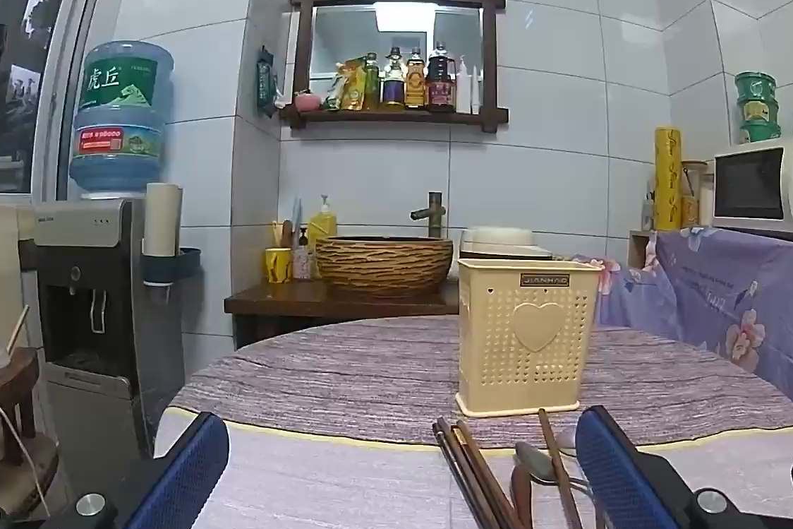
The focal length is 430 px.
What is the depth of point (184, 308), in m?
1.111
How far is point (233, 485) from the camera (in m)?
0.286
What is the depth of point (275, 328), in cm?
107.2
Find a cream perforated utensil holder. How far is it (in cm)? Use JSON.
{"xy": [524, 313], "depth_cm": 40.7}
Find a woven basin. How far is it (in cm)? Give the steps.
Pixel: (367, 263)
Edge pixels: (384, 237), (384, 293)
Size in the image = 293 - 237 = 56 px
Actual size ≈ 13.9 cm
Distance = focal length × actual size / size in the image = 430 × 13.9 / 56 = 106.7 cm
